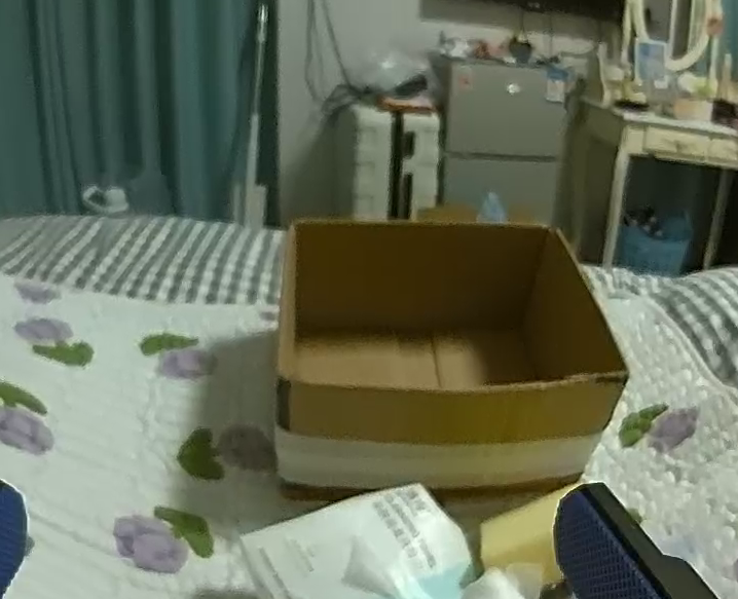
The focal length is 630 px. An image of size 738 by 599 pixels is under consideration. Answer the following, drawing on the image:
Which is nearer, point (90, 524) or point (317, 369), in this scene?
point (90, 524)

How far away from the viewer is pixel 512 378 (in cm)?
52.3

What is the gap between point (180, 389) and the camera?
0.470 metres

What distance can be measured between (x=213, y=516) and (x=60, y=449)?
0.109 metres

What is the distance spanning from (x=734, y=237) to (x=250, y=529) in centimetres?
255.0

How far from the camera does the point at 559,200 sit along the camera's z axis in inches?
93.90

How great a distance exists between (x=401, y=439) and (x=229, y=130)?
6.912 feet

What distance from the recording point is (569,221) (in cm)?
242.9

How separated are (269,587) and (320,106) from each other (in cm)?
213.0

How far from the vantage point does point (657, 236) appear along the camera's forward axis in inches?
84.65

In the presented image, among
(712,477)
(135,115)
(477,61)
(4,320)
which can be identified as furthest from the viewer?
(135,115)

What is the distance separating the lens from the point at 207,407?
0.463m

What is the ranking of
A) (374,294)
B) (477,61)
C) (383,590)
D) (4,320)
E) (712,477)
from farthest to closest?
1. (477,61)
2. (374,294)
3. (4,320)
4. (712,477)
5. (383,590)

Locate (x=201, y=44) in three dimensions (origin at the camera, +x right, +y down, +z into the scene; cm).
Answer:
(-59.7, -94.8, 215.5)

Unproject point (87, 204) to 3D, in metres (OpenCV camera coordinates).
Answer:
(-0.781, -0.269, 1.639)

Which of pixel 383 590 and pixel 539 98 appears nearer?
pixel 383 590

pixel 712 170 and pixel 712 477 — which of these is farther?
pixel 712 170

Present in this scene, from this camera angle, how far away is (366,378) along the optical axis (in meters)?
0.514

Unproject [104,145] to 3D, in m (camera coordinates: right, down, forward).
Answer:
(-0.999, -0.598, 2.225)

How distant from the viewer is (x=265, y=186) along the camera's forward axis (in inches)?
91.95

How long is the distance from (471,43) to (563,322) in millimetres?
1839

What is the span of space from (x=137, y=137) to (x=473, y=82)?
125.4 centimetres

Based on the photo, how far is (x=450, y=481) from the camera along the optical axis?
0.401 m
